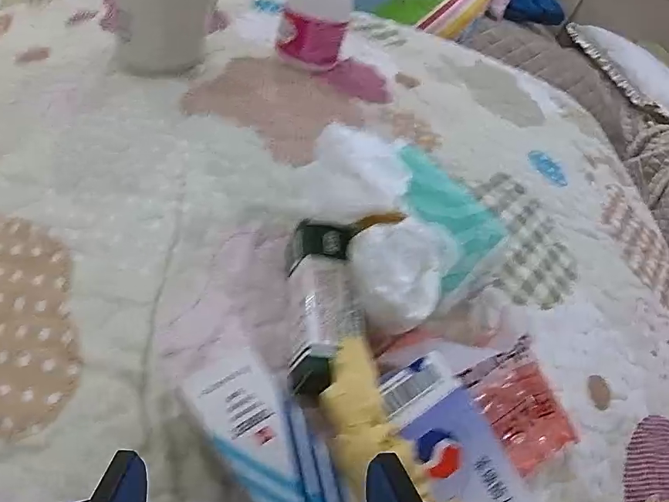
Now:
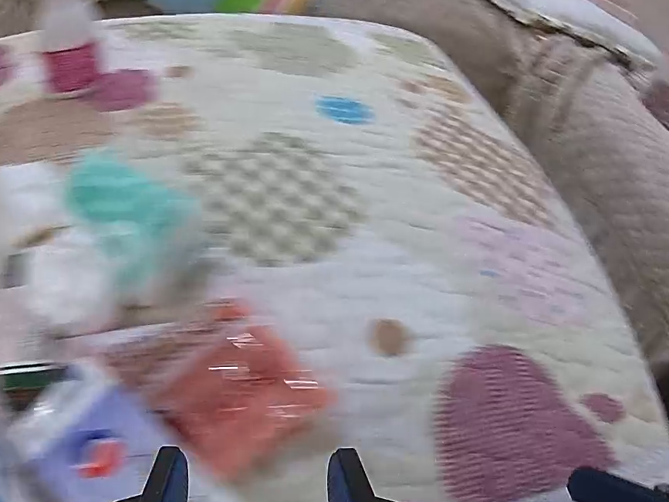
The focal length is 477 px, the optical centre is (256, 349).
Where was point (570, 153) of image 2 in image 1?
hidden
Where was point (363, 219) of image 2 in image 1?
[576, 280]
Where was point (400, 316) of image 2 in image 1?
[606, 375]
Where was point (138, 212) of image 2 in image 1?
[460, 223]
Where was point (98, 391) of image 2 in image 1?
[447, 392]
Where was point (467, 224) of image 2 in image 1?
[640, 304]
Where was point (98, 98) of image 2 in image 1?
[337, 81]
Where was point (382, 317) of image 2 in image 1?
[596, 373]
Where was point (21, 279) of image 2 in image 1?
[360, 256]
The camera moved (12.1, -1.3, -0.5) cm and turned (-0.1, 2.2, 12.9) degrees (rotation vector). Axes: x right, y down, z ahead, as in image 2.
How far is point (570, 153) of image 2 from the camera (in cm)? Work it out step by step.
Same point in image 1: hidden, so can't triangulate
Depth by eye ≈ 81.8 cm
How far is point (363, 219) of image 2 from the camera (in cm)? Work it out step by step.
Same point in image 1: (576, 280)
Lens distortion: too large to triangulate
Depth by eye ≈ 27.0 cm
